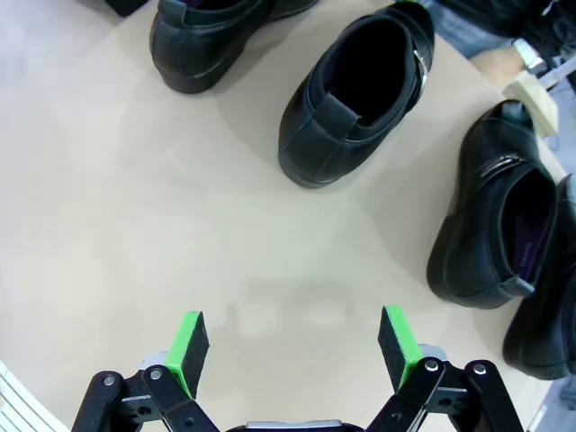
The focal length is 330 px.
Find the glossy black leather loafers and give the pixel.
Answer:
[355, 90]

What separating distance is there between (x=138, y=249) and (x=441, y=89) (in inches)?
13.81

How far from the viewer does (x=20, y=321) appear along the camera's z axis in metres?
0.21

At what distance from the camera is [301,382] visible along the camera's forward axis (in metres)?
0.25

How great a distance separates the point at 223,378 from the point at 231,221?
5.05 inches

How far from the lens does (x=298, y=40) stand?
0.30 meters

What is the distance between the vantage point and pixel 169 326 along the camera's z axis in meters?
0.24

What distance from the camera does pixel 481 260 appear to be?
20.1cm

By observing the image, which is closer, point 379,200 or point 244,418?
point 244,418

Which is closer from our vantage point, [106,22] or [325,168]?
[325,168]

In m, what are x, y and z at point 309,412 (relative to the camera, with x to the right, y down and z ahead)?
(0.019, 0.162, 0.246)

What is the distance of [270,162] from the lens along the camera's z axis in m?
0.27

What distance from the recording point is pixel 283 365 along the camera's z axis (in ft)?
0.82

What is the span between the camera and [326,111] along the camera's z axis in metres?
0.19

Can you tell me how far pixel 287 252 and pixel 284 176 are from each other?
0.06 meters

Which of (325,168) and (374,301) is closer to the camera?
(325,168)

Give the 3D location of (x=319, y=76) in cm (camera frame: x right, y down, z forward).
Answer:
(2.1, -9.5, 19.8)

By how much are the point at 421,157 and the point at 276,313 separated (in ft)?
0.67
